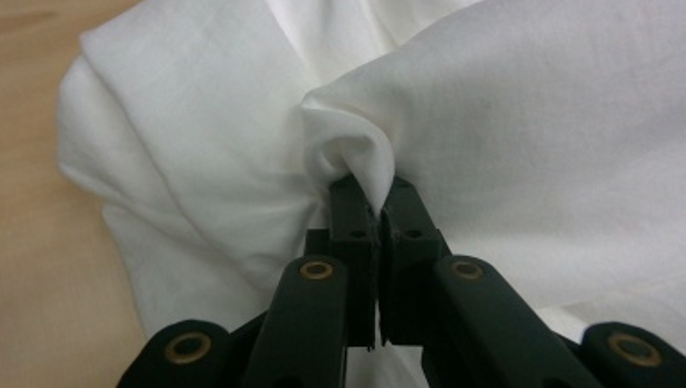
Query: Please estimate how far the point at column 136, row 111 lies from the point at column 397, row 383. Answer in centimeters.
Result: 9.5 cm
Query: Can you tell how far the point at column 75, row 0 is from the camera, in centimeters?
Result: 15.6 cm
Query: Depth to the point at column 204, row 70, please. Answer in centimeters.
Result: 11.2 cm
Query: What distance separates the point at column 397, row 383 from the camera, in centimeters?
Result: 8.7 cm
Query: am i right that the point at column 45, row 2 is further from camera than the point at column 97, row 253
Result: yes
Query: Report the depth value at the point at column 136, row 111. Answer in centimeters.
Result: 10.2 cm
Query: If I'm looking through this camera, how far away is the point at column 613, row 145, in centimeters?
Result: 10.6 cm
